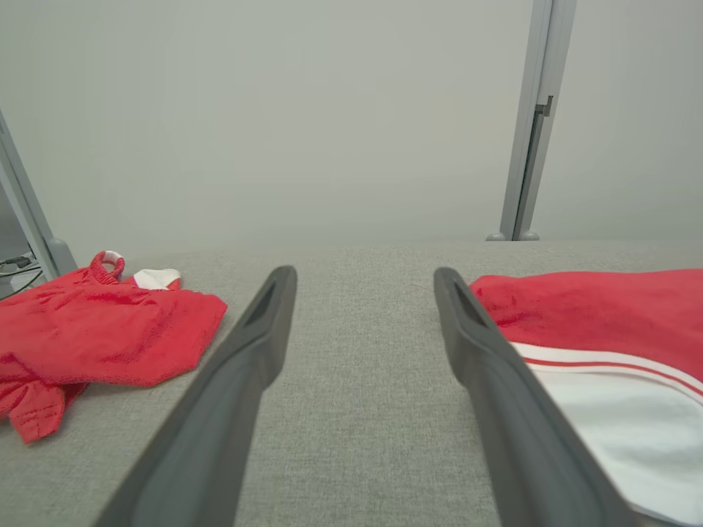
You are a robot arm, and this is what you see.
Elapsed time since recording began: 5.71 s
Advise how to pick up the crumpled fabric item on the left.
Pinch a raised fold of the red cloth gently and lift it slowly so it doesn't snag or slip.

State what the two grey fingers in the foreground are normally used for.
Gripping and picking up objects.

Camera distance of the spot at pixel (x=606, y=387)? Use a full sentence.
In camera coordinates, the spot at pixel (x=606, y=387) has a depth of 187 mm.

Estimate the camera's range to the spot at pixel (x=315, y=331). Use a full sentence.
The spot at pixel (x=315, y=331) sits 292 mm from the camera.

Is the distance from the camera to the garment at (x=669, y=314) smaller than the distance from the camera to the spot at pixel (x=447, y=208)?
yep

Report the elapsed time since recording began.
The elapsed time since recording began is 5.71 s.

Give me the range from the camera to the spot at pixel (x=154, y=454). Use a full sentence.
From where the picture was taken, the spot at pixel (x=154, y=454) is about 56 mm away.

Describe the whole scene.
Two grey gripper fingers reach over a grey, textured surface. A crumpled red cloth item with a bit of white lies on the left, and a red and white fabric item lies on the right. Behind them are pale panels and metal posts.

